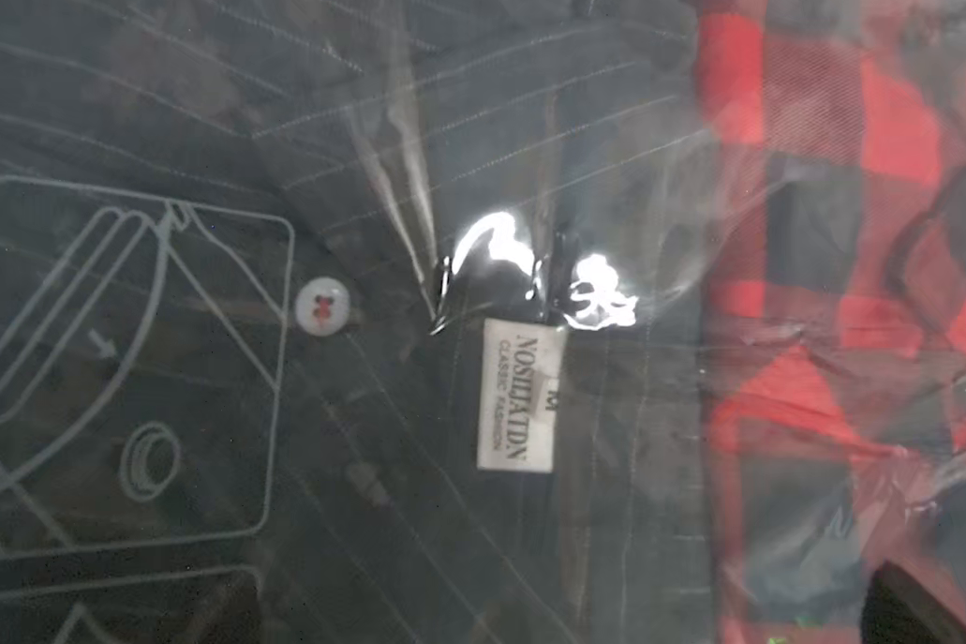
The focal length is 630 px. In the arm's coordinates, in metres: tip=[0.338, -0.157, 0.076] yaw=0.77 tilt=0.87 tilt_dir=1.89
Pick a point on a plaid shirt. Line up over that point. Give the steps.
Plaid shirt: pixel (900, 438)
Spot straight below the gripper: (467, 553)
Error right in the picture ~ 0.133 m
Error up in the picture ~ 0.020 m
Picture right, in the arm's axes = (cos(yaw), sin(yaw)) = (cos(0.77), sin(0.77)) = (0.718, 0.696)
Picture up, in the arm's axes = (-sin(yaw), cos(yaw)) = (-0.696, 0.718)
Move = error right * picture right + error up * picture up = 0.133 * (0.718, 0.696) + 0.020 * (-0.696, 0.718) = (0.082, 0.107) m
Target = tip + move = (0.338, -0.157) + (0.082, 0.107) = (0.420, -0.050) m
Length of the move = sqrt(0.082**2 + 0.107**2) = 0.135 m
Lined up before the move (within 0.02 m)? 0.135 >= 0.02, so no
